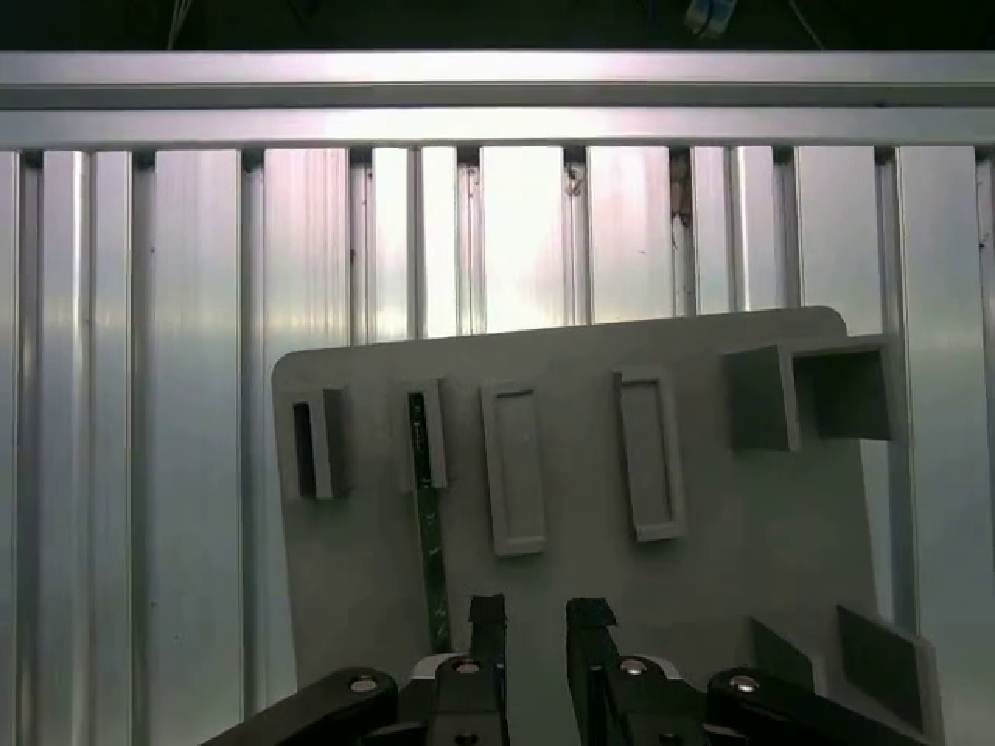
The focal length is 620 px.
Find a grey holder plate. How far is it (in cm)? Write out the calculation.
Pixel: (593, 477)
Opposite edges: (288, 567), (866, 522)
Span in pixels = √((866 − 288)² + (567 − 522)²) = 580 px
Real span ≈ 20.5 cm
Depth = focal length × real span / span in pixels = 620 × 20.5 / 580 = 21.9 cm
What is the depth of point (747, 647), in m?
0.215
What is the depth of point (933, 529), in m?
0.228
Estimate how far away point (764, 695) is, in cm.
10.6
